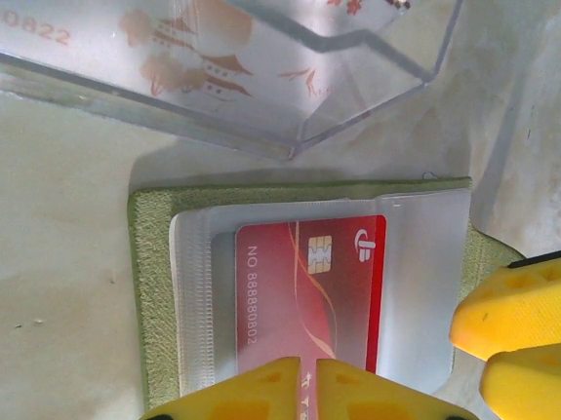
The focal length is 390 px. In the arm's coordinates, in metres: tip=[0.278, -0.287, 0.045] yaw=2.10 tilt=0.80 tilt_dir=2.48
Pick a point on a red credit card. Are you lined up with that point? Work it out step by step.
Red credit card: pixel (302, 283)
Spot straight below the gripper: (268, 353)
Gap right in the picture ≈ 0.012 m
Gap up in the picture ≈ 0.018 m
Picture right, in the arm's axes = (cos(yaw), sin(yaw)) = (cos(2.10), sin(2.10)) = (-0.505, 0.863)
Picture up, in the arm's axes = (-sin(yaw), cos(yaw)) = (-0.863, -0.505)
Move = gap right × picture right + gap up × picture up = 0.012 × (-0.505, 0.863) + 0.018 × (-0.863, -0.505) = (-0.022, 0.001) m
Goal = tip + move = (0.278, -0.287) + (-0.022, 0.001) = (0.256, -0.286) m
Length of the move = √((-0.022)² + 0.001²) = 0.022 m
Lined up (within 0.02 m)? 0.022 ≥ 0.02, so no
